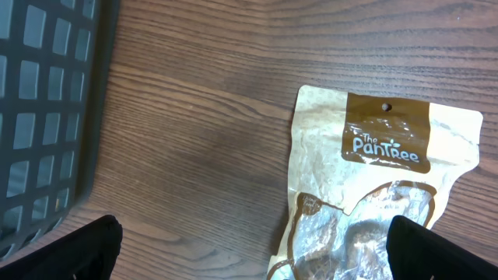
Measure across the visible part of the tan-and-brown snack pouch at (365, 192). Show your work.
True size ≈ 13.6 cm
Opposite edges: (289, 180), (445, 206)
Size in pixels = √((445 - 289)² + (206 - 180)²) = 158 px
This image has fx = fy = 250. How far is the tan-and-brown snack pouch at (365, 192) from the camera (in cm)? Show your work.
Depth = focal length · true size / size in pixels = 250 · 13.6 / 158 = 21.5 cm
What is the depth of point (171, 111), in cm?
26.4
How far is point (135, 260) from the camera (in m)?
0.29
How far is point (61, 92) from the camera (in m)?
0.20
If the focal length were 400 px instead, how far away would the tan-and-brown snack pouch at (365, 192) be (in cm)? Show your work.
Depth = focal length · true size / size in pixels = 400 · 13.6 / 158 = 34.4 cm
